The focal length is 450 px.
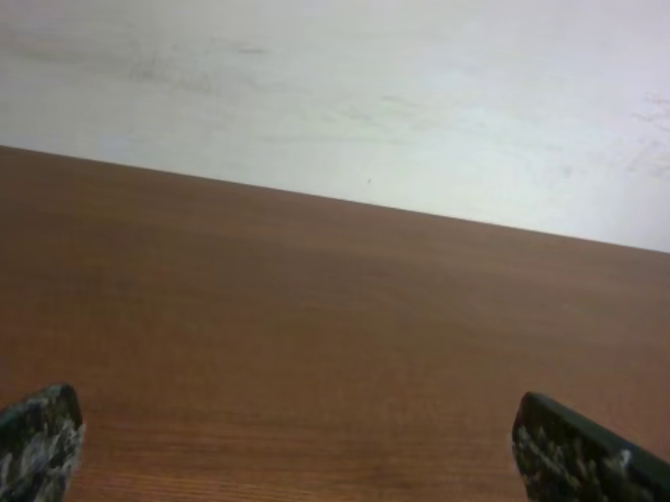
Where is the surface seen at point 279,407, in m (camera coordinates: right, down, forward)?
(-0.038, 0.107, 0.306)

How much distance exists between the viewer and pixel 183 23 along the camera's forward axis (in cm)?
51.0

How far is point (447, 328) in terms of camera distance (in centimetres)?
42.9

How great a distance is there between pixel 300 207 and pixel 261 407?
326 mm

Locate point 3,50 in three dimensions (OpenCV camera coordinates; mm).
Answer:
(-391, -236, 506)

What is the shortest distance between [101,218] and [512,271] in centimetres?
47.4

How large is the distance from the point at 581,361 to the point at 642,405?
55 millimetres

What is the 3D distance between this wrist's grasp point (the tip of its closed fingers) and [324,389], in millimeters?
244

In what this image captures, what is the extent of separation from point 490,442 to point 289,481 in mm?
148

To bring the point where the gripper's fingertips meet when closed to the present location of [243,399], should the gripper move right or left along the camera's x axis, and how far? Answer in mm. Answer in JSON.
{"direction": "left", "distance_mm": 55}

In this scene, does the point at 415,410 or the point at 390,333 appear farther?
the point at 390,333

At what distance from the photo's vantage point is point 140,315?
1.150 ft

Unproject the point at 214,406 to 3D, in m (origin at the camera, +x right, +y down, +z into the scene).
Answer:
(-0.080, 0.103, 0.294)

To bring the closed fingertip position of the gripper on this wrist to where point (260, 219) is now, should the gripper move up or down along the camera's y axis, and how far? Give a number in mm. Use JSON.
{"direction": "up", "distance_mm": 71}

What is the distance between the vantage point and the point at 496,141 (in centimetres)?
61.4

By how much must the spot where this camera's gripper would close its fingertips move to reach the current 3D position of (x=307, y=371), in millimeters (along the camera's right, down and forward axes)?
(-14, 57, 247)

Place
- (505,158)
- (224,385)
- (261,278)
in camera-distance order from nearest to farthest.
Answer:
(224,385) → (261,278) → (505,158)

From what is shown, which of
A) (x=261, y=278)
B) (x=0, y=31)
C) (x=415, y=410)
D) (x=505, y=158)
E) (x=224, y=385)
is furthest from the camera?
(x=505, y=158)

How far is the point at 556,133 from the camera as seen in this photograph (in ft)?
2.016

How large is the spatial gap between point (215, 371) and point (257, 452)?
0.070 meters

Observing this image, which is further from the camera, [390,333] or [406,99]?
[406,99]

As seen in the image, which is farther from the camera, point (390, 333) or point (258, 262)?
point (258, 262)

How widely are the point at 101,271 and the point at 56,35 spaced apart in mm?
315

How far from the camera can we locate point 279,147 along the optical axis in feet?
1.945

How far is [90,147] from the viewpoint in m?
0.570

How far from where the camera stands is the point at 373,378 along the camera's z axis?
350 mm

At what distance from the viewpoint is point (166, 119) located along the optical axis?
1.842ft
